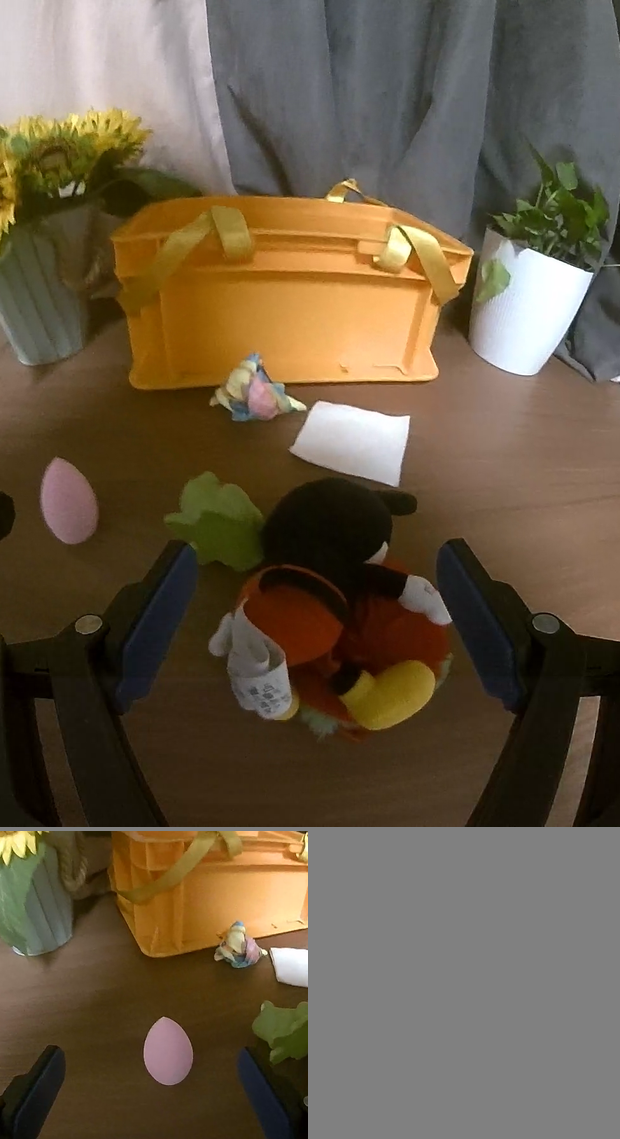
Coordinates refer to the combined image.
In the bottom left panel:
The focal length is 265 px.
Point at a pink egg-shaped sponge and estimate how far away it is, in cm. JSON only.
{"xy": [167, 1051], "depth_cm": 18.0}
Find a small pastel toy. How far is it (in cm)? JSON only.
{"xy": [237, 946], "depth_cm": 27.7}
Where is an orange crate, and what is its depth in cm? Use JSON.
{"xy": [219, 888], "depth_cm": 27.3}
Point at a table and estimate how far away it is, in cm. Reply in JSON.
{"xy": [67, 996], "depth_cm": 27.2}
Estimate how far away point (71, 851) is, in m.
0.279
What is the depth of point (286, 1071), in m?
0.192
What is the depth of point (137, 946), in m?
0.333
